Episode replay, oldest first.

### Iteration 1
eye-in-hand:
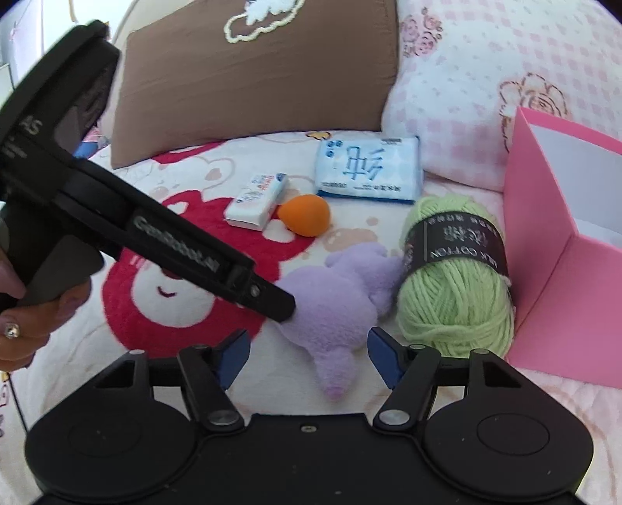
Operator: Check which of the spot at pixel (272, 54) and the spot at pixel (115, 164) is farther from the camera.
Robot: The spot at pixel (115, 164).
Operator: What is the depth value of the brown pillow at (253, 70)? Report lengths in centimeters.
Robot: 36.2 cm.
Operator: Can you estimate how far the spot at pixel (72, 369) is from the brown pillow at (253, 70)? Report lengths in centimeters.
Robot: 45.4 cm.

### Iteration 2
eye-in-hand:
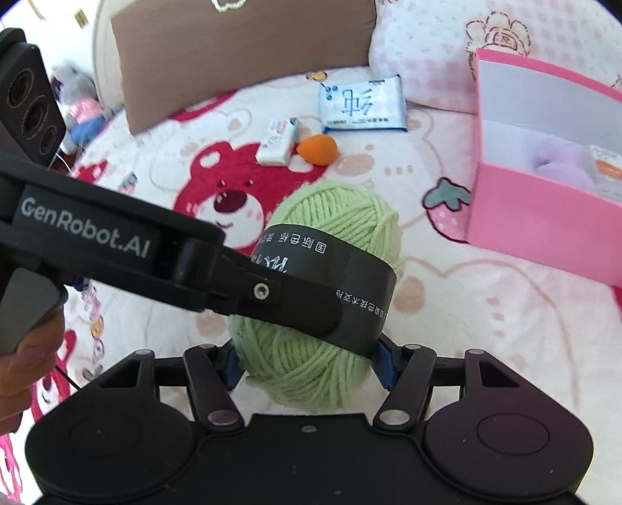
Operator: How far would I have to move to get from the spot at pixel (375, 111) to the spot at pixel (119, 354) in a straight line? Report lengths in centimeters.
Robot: 45.5 cm.
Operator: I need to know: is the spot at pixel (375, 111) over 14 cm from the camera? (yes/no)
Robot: Yes.
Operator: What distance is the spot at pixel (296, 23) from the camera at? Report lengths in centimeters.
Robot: 34.0 cm.
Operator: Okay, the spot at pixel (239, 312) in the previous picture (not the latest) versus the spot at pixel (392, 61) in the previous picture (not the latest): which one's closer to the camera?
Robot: The spot at pixel (239, 312) in the previous picture (not the latest).

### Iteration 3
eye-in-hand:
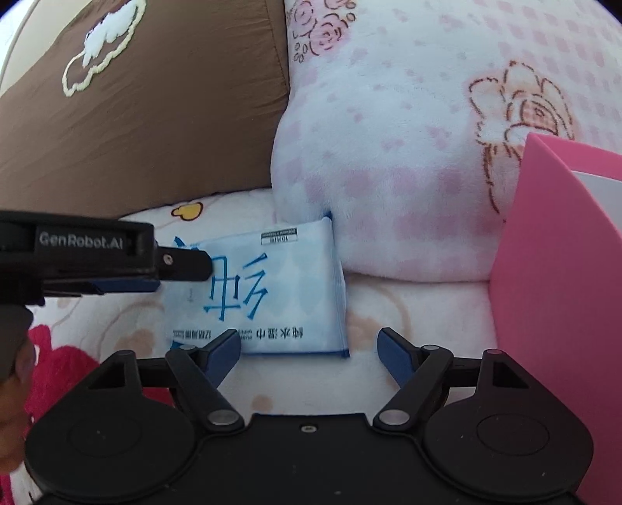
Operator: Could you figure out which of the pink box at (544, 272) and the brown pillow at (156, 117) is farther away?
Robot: The brown pillow.
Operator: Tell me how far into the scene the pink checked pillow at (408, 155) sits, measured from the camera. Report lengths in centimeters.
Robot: 14.9 cm.
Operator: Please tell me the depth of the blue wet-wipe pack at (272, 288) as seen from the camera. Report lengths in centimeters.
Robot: 15.9 cm.
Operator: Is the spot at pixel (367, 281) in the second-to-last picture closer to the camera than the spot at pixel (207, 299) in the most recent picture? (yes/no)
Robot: Yes.
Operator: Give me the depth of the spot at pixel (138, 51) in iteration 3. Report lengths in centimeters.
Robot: 17.7 cm.

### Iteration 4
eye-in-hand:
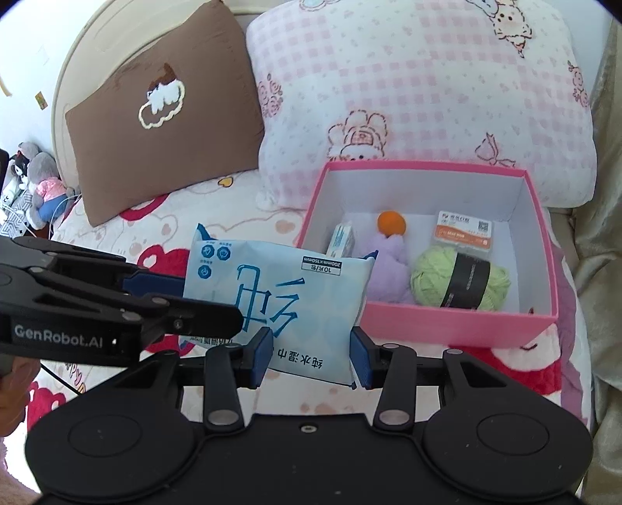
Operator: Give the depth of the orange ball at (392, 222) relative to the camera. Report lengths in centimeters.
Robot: 38.5 cm.
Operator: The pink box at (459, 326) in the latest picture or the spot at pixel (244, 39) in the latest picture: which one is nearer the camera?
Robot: The pink box at (459, 326) in the latest picture.
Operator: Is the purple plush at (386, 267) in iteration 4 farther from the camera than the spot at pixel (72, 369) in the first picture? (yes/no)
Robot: Yes.
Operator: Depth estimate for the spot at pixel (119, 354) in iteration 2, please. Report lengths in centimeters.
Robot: 30.4 cm.
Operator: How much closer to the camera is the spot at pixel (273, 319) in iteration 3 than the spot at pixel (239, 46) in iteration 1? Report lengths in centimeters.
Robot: 18.6 cm.
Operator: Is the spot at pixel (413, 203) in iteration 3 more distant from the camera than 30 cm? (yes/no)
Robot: No.
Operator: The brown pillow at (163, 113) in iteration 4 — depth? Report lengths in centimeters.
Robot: 46.5 cm.
